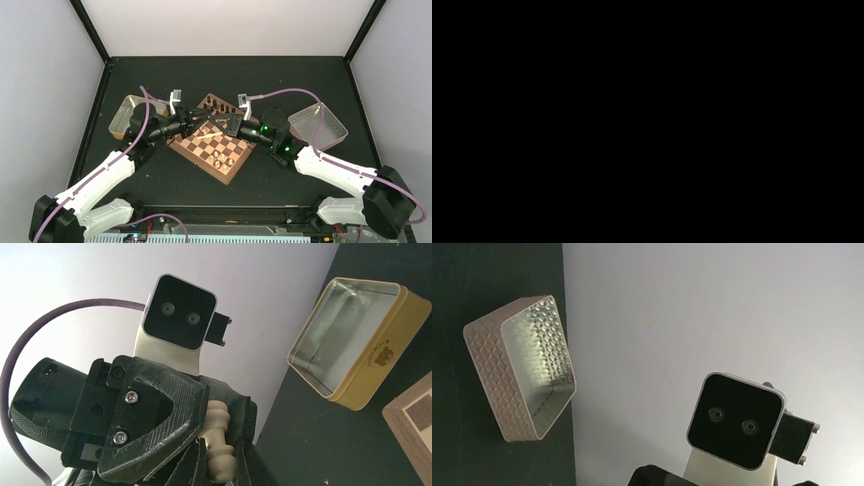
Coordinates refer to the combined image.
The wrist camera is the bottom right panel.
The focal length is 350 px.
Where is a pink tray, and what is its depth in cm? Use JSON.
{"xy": [493, 378], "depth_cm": 43.8}
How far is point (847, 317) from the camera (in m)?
0.70
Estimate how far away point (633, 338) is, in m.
0.76
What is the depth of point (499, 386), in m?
0.44
